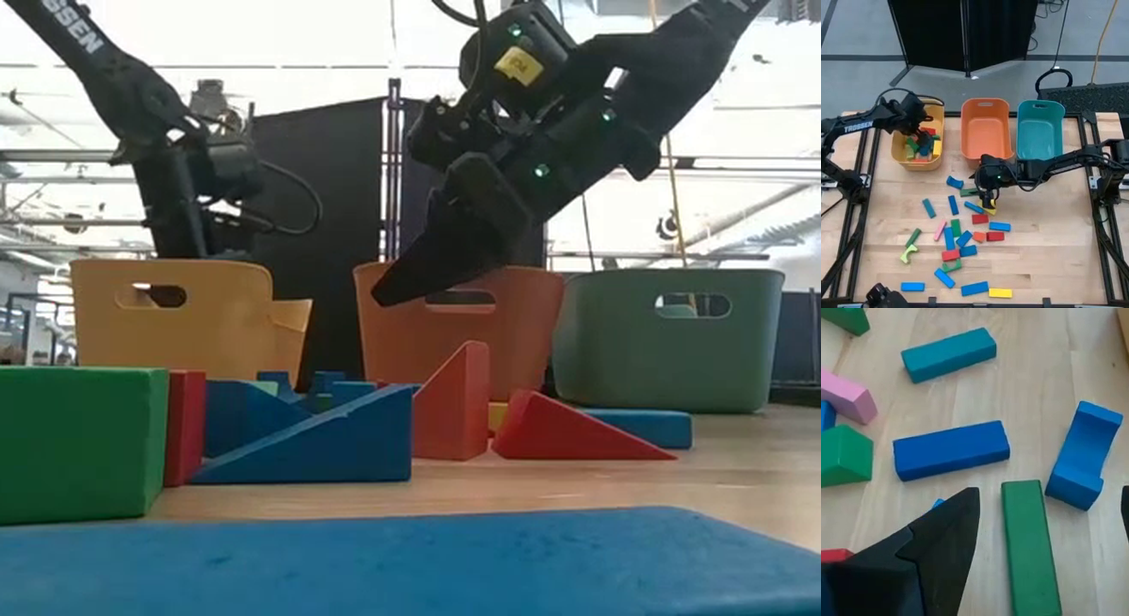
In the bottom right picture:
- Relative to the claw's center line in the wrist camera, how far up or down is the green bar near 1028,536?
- It's 4.9 cm down.
